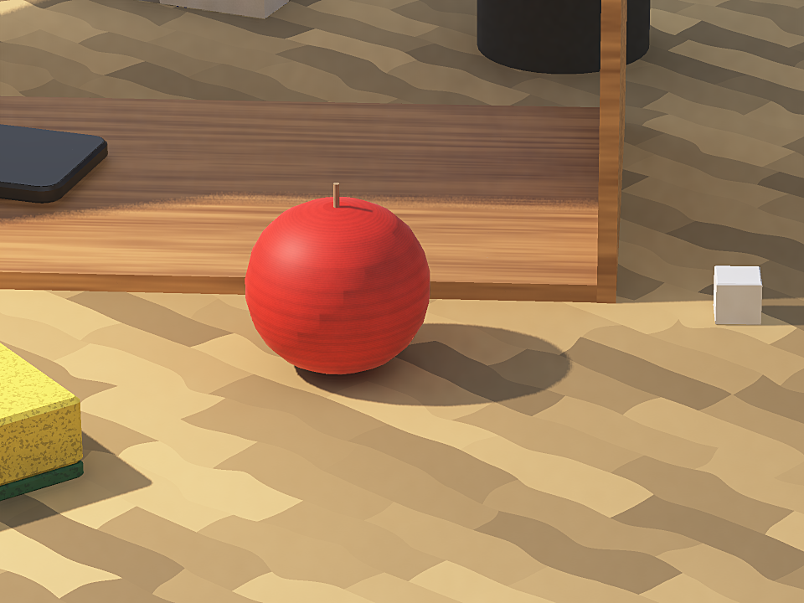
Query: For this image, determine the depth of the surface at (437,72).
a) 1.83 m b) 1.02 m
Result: a
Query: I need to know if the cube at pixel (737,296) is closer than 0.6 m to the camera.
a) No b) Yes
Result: a
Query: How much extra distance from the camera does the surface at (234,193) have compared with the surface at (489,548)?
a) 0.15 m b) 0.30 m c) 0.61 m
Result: b
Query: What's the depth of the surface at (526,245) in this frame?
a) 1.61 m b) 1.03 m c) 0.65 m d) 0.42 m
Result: a
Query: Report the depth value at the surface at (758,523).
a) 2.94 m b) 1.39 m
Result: b
